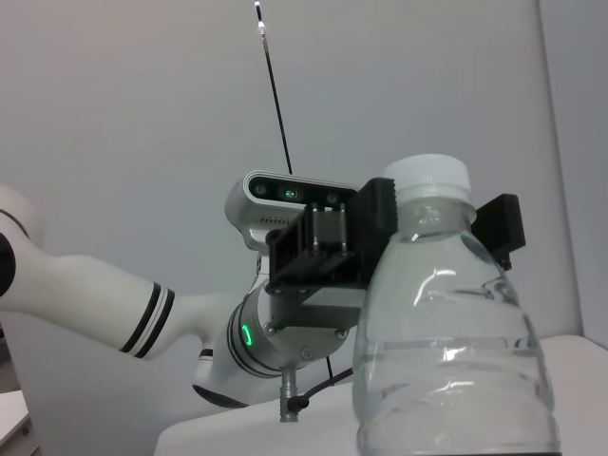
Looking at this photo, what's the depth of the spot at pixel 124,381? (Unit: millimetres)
760 mm.
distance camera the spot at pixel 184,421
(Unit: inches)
30.6 in.
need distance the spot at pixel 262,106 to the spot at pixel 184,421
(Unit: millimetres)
430 mm.
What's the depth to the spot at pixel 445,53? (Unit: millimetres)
744 mm.
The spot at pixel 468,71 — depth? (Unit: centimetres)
75.1 cm.
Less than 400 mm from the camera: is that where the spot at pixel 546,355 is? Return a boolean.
False
